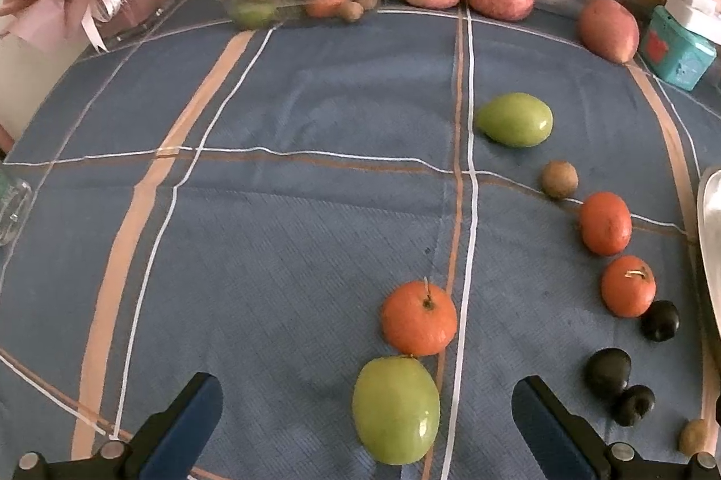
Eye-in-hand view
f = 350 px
[request] Which direction word would mislead someone about where the brown fruit at (558,177) is relative to the green fruit at (394,398), left or right? Answer in JSON.
[reply] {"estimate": "left"}
[request] To centre the brown fruit at (558,177) in view, should the wrist camera pan right or left? Answer in JSON.
[reply] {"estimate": "right"}
